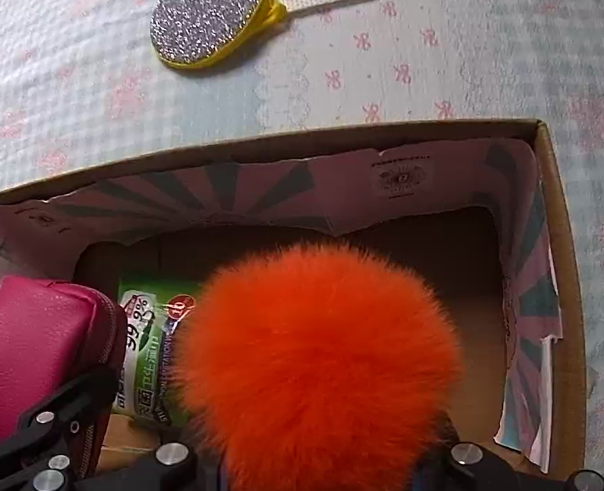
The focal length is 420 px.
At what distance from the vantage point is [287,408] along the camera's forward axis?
7.3cm

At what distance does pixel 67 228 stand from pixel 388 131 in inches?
8.17

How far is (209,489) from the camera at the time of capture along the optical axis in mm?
71

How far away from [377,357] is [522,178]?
0.381 feet

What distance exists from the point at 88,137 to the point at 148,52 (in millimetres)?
84

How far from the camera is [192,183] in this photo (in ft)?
0.614

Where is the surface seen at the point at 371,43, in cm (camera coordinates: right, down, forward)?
(4.5, -13.6, 25.5)

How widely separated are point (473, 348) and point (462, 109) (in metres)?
0.142

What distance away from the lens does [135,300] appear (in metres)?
0.222

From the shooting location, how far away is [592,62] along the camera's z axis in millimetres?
216

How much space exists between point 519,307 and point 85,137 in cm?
32.9

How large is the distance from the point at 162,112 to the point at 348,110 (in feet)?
0.451

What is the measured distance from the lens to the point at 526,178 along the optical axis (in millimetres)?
149

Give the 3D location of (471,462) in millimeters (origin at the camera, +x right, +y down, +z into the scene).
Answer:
(34, 44, 72)

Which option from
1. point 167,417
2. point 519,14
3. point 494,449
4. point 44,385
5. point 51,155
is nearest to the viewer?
point 44,385

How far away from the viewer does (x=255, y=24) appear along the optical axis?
26.7 cm

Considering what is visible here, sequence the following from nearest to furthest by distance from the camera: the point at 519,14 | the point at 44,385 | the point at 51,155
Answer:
the point at 44,385, the point at 519,14, the point at 51,155

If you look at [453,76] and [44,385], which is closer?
[44,385]

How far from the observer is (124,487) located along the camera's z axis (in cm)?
6.4

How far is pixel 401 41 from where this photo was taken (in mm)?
250

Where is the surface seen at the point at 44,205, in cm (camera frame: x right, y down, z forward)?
(-14.8, -2.5, 20.8)

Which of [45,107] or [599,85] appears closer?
[599,85]

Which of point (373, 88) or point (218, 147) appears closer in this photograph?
point (218, 147)
